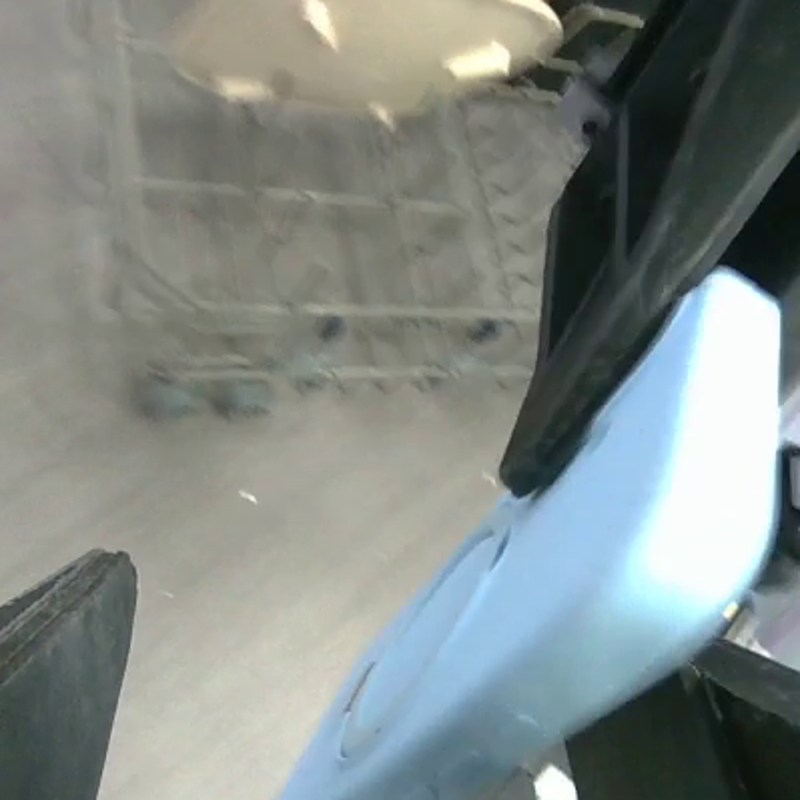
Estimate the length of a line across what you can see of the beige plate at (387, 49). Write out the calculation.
Actual size ~ 22.3 cm
Edge pixels: (173, 49), (554, 49)
Size in pixels = 554 - 173 = 381 px
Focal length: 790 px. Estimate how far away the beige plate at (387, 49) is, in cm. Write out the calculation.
Depth = focal length * actual size / size in pixels = 790 * 22.3 / 381 = 46.2 cm
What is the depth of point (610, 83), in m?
0.167
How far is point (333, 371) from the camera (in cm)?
54.8
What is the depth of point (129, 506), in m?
0.468
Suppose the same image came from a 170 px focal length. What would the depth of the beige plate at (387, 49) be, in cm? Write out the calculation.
Depth = focal length * actual size / size in pixels = 170 * 22.3 / 381 = 10.0 cm
